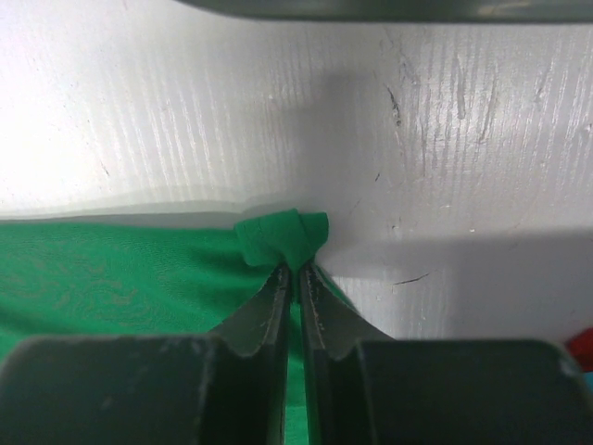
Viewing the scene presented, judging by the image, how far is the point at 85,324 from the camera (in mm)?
175

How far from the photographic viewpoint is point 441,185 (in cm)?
13.1

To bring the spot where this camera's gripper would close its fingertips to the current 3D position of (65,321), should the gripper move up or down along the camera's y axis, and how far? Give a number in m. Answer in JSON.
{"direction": "down", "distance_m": 0.029}

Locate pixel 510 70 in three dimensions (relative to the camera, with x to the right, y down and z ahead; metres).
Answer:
(0.066, -0.049, 0.113)

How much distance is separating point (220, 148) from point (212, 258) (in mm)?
46

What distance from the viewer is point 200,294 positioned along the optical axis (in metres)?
0.160

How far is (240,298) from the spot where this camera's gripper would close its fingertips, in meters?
0.030

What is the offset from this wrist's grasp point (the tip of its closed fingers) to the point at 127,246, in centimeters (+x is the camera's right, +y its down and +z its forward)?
(-7.3, -0.9, 0.8)

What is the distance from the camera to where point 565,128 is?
4.59 inches

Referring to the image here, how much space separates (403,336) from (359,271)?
0.126ft

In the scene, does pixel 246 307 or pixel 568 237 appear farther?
pixel 568 237

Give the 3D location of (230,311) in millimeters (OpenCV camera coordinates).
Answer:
(-31, 38, 162)

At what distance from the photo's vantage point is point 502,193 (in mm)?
128

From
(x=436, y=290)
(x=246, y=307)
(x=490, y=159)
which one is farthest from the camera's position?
(x=436, y=290)

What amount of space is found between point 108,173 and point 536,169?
164mm

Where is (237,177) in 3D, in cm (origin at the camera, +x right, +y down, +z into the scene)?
(-2.4, -1.9, 14.3)

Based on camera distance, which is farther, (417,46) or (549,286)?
(549,286)

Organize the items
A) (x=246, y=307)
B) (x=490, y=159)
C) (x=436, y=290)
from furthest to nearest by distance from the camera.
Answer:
1. (x=436, y=290)
2. (x=490, y=159)
3. (x=246, y=307)

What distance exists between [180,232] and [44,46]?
3.37 inches

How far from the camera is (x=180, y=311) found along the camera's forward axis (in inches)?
6.52

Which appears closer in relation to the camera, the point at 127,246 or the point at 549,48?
the point at 549,48

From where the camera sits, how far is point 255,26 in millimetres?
120

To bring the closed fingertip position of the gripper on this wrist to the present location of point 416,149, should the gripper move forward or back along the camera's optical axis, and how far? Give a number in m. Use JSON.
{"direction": "back", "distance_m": 0.022}

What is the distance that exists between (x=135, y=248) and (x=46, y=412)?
0.136 m

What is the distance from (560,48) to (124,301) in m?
0.192

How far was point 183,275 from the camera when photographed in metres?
0.157

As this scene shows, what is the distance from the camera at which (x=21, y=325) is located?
177 mm
